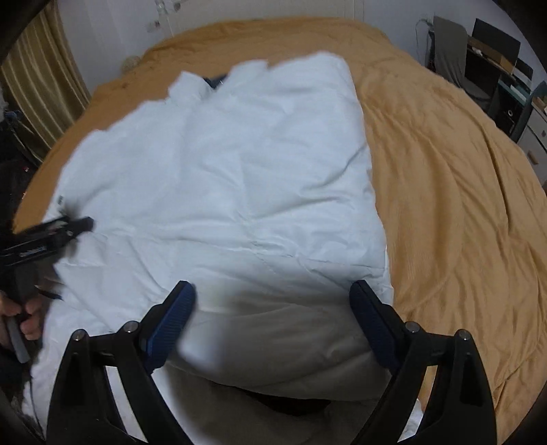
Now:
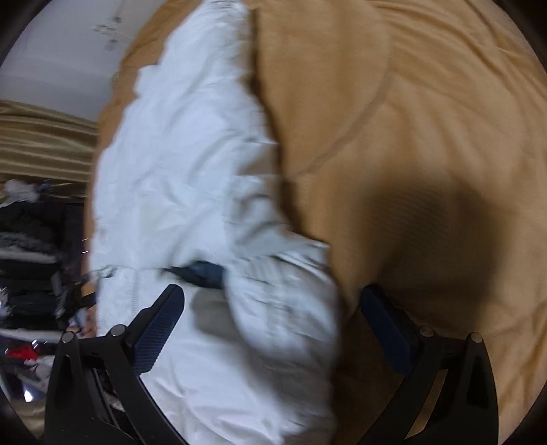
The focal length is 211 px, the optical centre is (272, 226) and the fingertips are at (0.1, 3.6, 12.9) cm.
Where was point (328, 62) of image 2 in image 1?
[428, 224]
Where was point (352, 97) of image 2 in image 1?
[443, 269]
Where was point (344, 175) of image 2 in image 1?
[432, 323]
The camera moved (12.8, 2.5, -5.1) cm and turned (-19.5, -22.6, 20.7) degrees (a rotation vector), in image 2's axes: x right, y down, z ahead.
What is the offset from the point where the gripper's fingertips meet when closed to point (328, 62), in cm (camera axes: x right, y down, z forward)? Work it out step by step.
In image 1: (428, 224)
Lens distortion: too large to triangulate
Depth by eye ≈ 11.7 cm
Right of the camera ≈ 4.1 cm
Down from the camera ≈ -12.2 cm
Offset = (right, down, depth) − fingertips = (4.1, -12.2, 11.7) − (0.1, 3.6, 12.9) = (4.0, -15.8, -1.2) cm
Between the fingers? no
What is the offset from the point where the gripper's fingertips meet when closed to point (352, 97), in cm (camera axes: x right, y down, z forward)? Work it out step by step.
In image 1: (443, 269)
Lens distortion: too large to triangulate
Depth by eye ≈ 11.0 cm
Right of the camera ≈ 5.1 cm
Down from the camera ≈ -8.3 cm
Offset = (right, down, depth) − fingertips = (5.1, -8.3, 11.0) − (0.1, 3.6, 12.9) = (5.0, -11.9, -1.9) cm
Between the fingers? no
